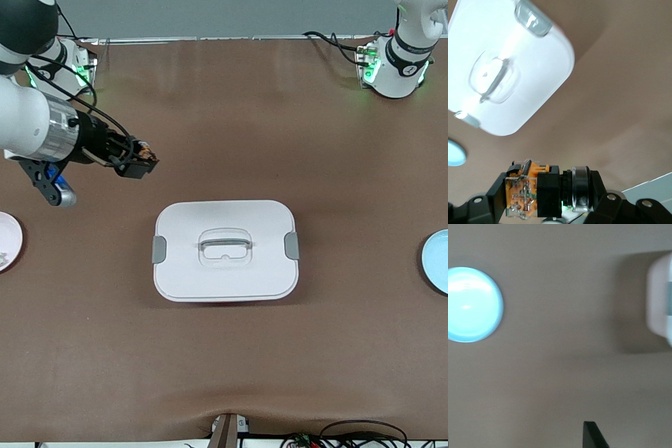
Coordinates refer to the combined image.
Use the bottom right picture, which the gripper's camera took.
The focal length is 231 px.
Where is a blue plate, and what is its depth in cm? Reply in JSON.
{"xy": [463, 305], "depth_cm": 57.9}
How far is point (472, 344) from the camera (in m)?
0.607
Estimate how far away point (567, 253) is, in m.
0.562
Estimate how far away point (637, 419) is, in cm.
66.0
